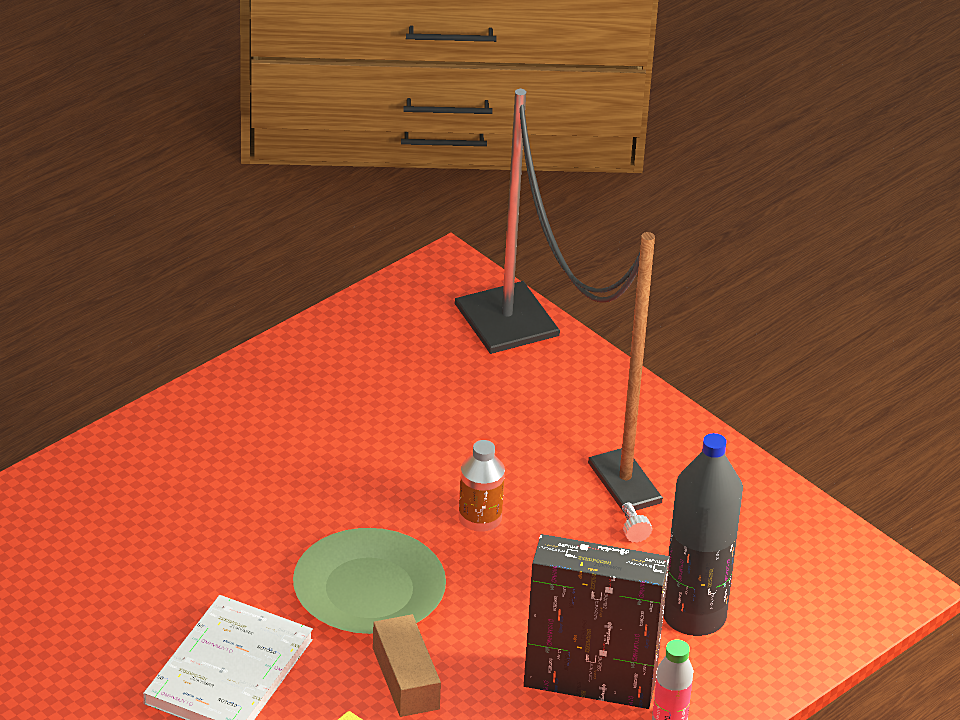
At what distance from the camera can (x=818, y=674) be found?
4.328 meters

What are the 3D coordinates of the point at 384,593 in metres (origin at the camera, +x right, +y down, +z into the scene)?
(-0.129, 0.317, 4.407)

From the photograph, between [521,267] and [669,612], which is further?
[521,267]

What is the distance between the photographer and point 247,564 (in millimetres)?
4445

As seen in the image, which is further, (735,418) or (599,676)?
(735,418)

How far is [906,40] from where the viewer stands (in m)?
6.622

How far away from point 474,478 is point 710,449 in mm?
403

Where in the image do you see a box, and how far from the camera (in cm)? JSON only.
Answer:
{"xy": [406, 665], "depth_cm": 423.7}

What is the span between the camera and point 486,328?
4.835m

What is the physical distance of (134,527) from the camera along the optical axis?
14.739 feet

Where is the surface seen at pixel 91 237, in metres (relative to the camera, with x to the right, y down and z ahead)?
(-0.718, -0.227, 6.010)

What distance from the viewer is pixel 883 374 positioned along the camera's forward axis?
5.801 meters

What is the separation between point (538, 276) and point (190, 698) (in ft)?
6.292

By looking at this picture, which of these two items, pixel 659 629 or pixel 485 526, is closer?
pixel 659 629

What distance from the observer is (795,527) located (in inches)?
179.09

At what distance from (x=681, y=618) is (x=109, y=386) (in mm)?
1640

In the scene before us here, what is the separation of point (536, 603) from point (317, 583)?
36.9cm

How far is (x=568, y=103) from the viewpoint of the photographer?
5.958m
